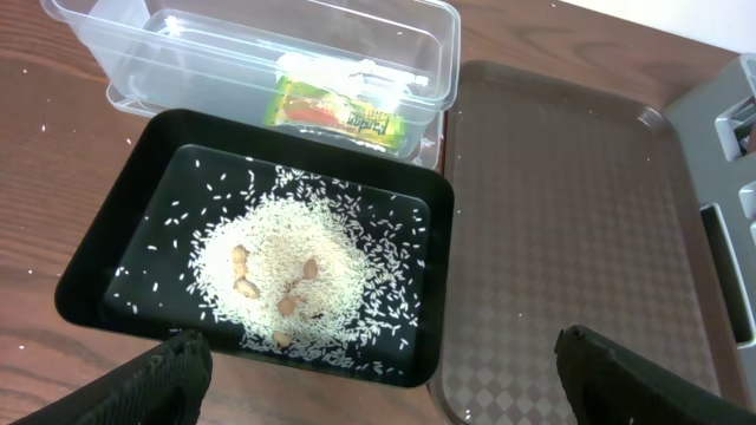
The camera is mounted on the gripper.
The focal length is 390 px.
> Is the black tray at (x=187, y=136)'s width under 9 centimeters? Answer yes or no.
No
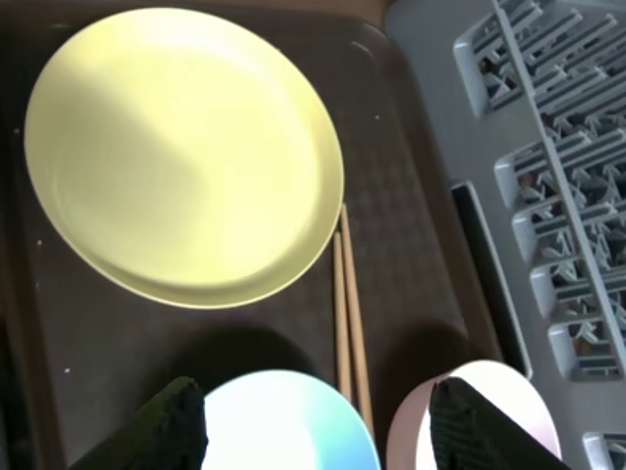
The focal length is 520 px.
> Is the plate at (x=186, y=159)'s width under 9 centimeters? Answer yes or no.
No
